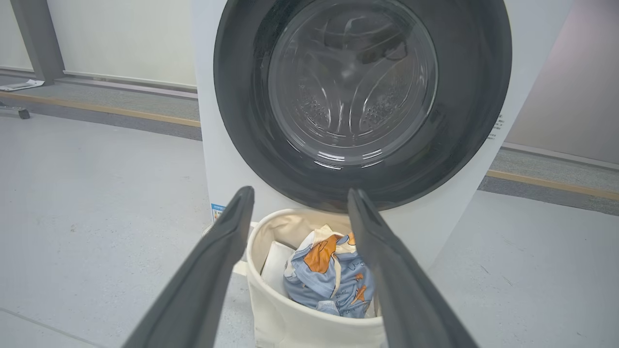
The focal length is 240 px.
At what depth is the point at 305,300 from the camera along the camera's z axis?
0.42 m

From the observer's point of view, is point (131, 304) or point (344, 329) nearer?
point (344, 329)

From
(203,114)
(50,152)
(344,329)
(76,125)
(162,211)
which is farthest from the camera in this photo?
(76,125)

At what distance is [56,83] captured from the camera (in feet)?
5.19

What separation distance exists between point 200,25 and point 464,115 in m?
0.48

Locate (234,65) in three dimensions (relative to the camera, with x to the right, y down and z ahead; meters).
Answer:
(-0.131, -0.181, 0.417)

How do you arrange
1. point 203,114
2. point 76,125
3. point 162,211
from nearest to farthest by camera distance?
1. point 203,114
2. point 162,211
3. point 76,125

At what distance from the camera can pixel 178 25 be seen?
4.439 ft

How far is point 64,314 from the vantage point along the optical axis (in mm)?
499

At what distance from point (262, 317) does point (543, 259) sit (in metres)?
0.96

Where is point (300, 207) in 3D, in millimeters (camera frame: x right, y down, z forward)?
(-21, 98, 587)

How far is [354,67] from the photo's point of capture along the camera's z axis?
0.44 meters

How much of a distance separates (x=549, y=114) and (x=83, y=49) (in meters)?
2.84

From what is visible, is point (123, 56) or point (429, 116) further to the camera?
point (123, 56)

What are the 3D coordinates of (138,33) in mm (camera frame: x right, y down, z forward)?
(-1042, -820, 1405)

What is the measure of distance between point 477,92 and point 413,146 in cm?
13.1

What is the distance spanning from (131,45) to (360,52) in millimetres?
1682

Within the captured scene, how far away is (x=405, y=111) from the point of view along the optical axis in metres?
0.44

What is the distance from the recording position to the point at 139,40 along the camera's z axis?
1426mm

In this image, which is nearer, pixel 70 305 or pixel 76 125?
pixel 70 305

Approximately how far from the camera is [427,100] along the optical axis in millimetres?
412

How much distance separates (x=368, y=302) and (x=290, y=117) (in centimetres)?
40.3

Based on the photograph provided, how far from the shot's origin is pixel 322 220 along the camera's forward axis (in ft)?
1.88
